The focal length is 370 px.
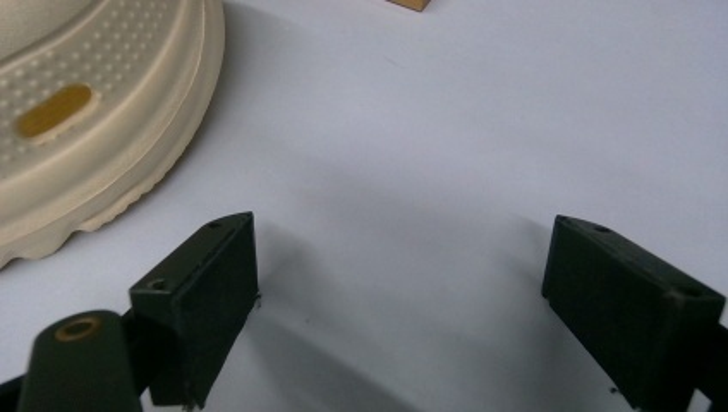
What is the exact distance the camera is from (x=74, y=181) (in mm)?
94

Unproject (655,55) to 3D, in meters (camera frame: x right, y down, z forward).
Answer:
(0.117, -0.060, 0.148)

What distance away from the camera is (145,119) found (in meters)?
0.10

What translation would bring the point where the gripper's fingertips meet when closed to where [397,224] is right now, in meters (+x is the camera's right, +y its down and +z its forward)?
(0.001, -0.001, 0.000)

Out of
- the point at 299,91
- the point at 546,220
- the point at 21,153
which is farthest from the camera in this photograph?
the point at 299,91

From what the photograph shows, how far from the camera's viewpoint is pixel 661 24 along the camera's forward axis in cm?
15.8

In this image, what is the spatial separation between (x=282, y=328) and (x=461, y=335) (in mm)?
47

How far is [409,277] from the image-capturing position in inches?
4.13

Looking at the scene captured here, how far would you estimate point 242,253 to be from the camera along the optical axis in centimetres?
8.1

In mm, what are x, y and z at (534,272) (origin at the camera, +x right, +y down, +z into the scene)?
(49, 19, 106)

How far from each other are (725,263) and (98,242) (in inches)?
6.88

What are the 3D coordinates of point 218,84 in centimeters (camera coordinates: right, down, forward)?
(-5.4, -4.5, 13.9)

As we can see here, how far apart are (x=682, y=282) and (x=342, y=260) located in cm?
7.4

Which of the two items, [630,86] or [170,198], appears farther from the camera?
[630,86]

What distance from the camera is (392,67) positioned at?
0.14m

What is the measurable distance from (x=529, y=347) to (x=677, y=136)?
3.78 inches

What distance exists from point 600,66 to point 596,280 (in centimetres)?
11.1

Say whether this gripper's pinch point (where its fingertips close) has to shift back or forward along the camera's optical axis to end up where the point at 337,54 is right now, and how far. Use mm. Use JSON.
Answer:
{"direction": "forward", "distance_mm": 35}

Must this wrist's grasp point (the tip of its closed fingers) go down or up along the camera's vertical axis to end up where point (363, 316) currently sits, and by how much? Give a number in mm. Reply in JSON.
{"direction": "down", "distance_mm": 23}

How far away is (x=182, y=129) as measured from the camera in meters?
0.11

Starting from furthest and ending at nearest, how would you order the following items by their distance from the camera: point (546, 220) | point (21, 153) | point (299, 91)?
point (299, 91) > point (546, 220) > point (21, 153)

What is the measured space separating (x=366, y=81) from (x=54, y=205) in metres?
0.10

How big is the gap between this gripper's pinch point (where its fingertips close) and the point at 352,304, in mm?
26

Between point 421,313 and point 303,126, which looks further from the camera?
point 303,126

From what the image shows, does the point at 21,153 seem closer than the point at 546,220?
Yes

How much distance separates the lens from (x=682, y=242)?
0.11 meters

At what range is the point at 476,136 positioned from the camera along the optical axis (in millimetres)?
129
